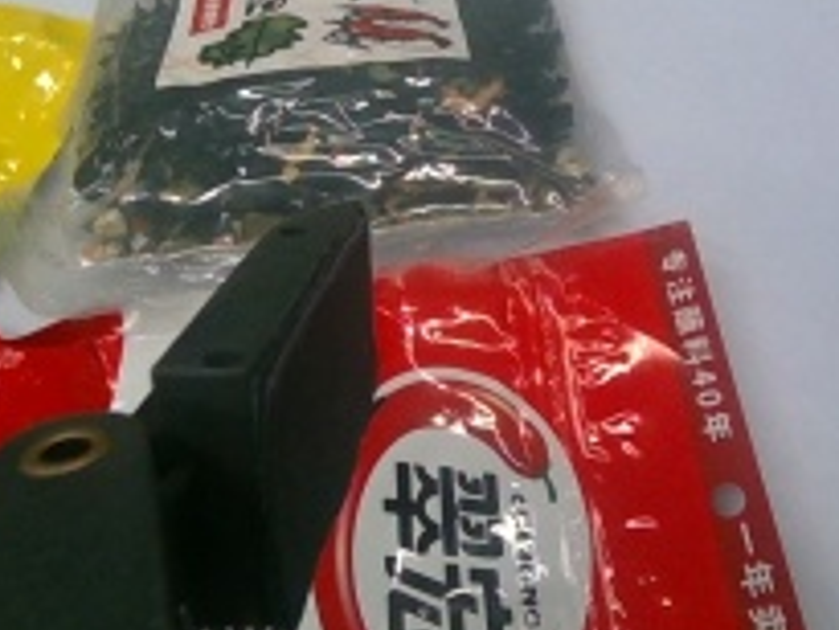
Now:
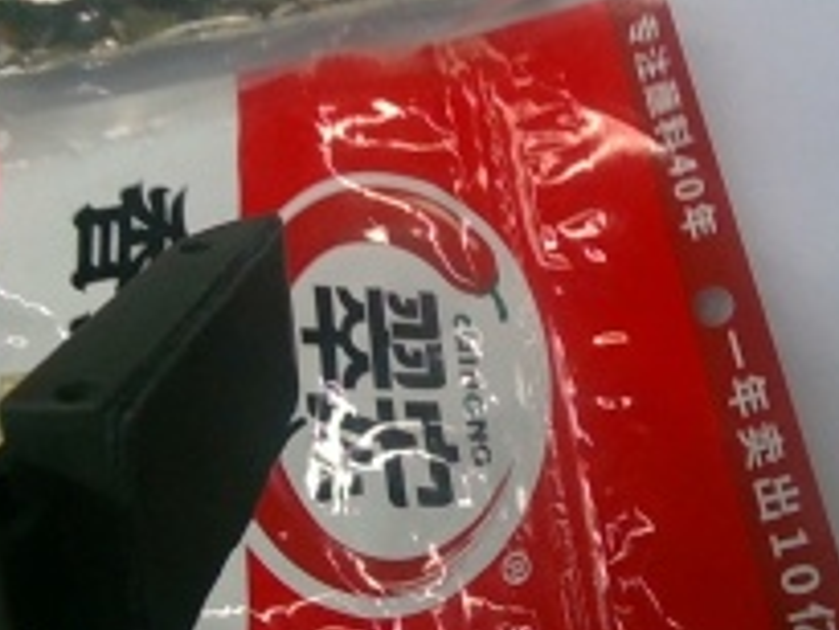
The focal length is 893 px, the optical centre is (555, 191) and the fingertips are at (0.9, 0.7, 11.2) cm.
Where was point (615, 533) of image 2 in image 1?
out of view
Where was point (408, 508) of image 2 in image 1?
out of view
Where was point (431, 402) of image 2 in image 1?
[491, 570]
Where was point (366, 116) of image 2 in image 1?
[443, 319]
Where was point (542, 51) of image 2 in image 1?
[589, 272]
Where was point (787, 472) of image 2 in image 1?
out of view
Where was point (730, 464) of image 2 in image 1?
out of view
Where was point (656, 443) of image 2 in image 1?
[679, 617]
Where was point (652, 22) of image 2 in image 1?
[681, 255]
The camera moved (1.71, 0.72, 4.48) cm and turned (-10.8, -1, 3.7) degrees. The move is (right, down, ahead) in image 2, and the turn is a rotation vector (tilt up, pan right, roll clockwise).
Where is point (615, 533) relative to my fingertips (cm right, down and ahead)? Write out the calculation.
Same point in image 1: out of view, so can't triangulate
Estimated depth ≈ 15.6 cm
Right of the camera = (x − centre x) × depth ÷ focal length = (615 − 555) × 15.6 ÷ 893 = 1.0 cm
Down from the camera = (y − centre y) × depth ÷ focal length = (533 − 191) × 15.6 ÷ 893 = 6.0 cm
From the fingertips = (right, down, depth) − fingertips = (1.0, 6.0, 15.6) − (0.9, 0.7, 11.2) = (0.1, 5.3, 4.4) cm
Between the fingers? no
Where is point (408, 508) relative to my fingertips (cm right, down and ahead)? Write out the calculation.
Same point in image 1: out of view, so can't triangulate
Estimated depth ≈ 16.1 cm
Right of the camera = (x − centre x) × depth ÷ focal length = (408 − 555) × 16.1 ÷ 893 = -2.7 cm
Down from the camera = (y − centre y) × depth ÷ focal length = (508 − 191) × 16.1 ÷ 893 = 5.7 cm
From the fingertips = (right, down, depth) − fingertips = (-2.7, 5.7, 16.1) − (0.9, 0.7, 11.2) = (-3.6, 5.0, 4.9) cm
Between the fingers? no
